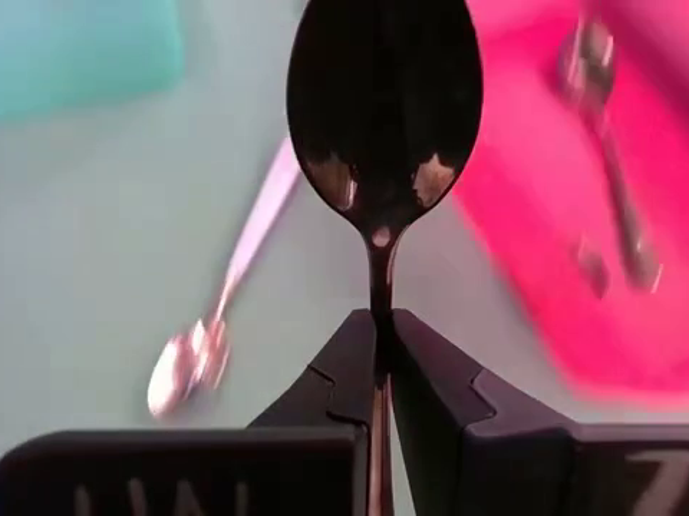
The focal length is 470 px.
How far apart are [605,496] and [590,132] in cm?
30.8

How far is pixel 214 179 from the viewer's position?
26.4cm

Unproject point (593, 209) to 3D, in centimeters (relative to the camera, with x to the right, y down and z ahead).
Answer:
(14.6, -2.8, 27.0)

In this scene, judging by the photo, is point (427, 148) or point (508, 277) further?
point (508, 277)

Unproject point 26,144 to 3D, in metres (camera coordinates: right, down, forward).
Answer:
(-0.182, -0.065, 0.266)

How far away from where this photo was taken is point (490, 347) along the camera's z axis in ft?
0.77

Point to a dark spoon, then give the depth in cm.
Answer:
(385, 102), 9.4 cm

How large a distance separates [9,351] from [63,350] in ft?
0.08

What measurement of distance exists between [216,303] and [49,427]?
90 mm

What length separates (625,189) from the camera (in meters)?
0.28

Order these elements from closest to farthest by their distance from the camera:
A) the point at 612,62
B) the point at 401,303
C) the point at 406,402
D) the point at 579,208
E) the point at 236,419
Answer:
the point at 406,402 → the point at 236,419 → the point at 401,303 → the point at 579,208 → the point at 612,62

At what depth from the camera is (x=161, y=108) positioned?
0.926 feet

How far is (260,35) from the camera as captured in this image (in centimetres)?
31.2

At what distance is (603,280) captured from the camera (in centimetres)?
25.2

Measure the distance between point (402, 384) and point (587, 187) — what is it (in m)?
0.24

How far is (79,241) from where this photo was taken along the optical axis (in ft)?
0.80

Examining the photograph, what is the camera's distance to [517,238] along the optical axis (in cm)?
24.6

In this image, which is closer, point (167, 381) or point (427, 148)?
point (427, 148)
